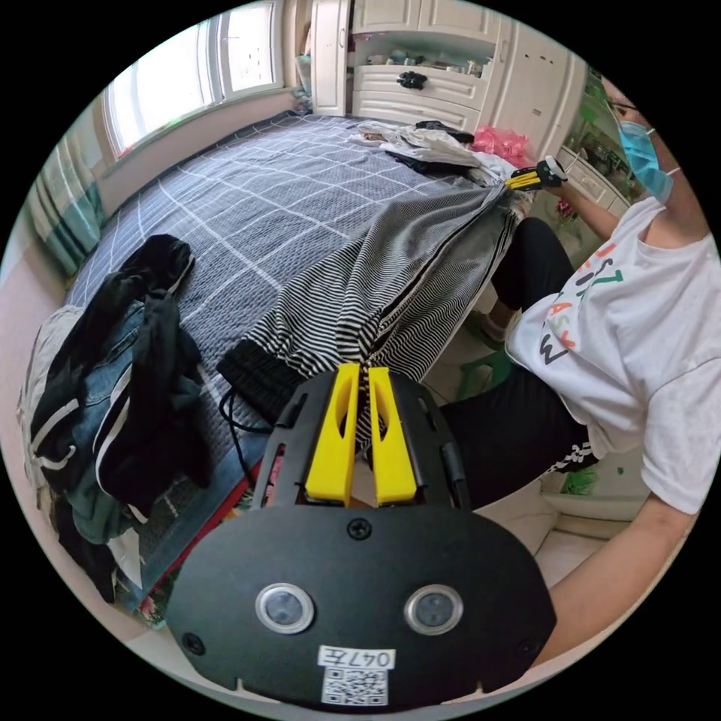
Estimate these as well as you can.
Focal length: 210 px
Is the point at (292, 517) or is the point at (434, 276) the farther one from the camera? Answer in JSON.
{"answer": "point at (434, 276)"}
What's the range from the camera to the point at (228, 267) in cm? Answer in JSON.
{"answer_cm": 29.4}
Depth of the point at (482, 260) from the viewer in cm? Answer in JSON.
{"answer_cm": 34.6}
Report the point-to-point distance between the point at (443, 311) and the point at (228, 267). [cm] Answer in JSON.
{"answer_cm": 35.2}
